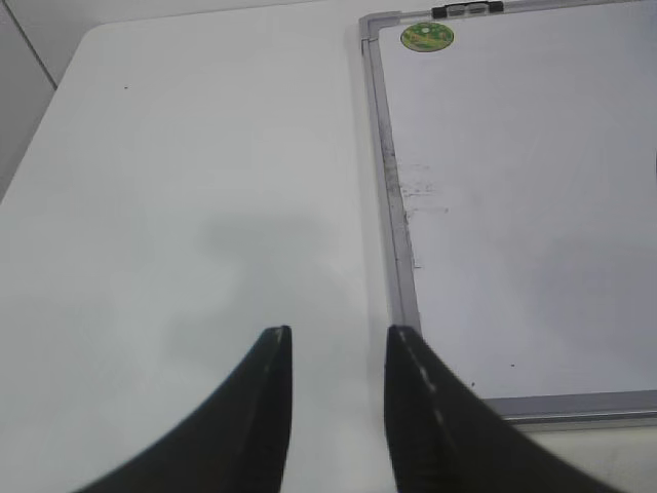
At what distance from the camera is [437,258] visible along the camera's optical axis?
37.3 centimetres

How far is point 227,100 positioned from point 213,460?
0.50 m

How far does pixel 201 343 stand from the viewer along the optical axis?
35.7 centimetres

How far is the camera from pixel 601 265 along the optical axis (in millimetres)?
355

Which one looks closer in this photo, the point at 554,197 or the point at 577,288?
the point at 577,288

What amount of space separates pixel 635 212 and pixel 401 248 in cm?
17.4

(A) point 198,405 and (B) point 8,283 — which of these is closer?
(A) point 198,405

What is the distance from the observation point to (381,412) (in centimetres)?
31.5

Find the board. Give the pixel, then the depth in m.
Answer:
(533, 204), 0.393 m

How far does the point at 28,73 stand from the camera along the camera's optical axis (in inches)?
24.88

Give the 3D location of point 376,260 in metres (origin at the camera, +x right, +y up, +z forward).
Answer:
(0.037, -0.024, 0.385)

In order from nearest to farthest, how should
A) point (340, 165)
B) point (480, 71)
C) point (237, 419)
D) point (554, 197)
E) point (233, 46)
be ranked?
1. point (237, 419)
2. point (554, 197)
3. point (340, 165)
4. point (480, 71)
5. point (233, 46)

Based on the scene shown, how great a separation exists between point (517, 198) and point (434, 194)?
0.06 meters

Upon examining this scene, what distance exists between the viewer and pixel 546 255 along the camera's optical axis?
0.36 m

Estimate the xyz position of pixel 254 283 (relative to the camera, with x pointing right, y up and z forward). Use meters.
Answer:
(-0.057, -0.041, 0.384)

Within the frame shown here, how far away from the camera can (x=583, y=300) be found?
1.116ft

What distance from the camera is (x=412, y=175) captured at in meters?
0.43

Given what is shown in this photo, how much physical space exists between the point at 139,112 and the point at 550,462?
0.54 metres
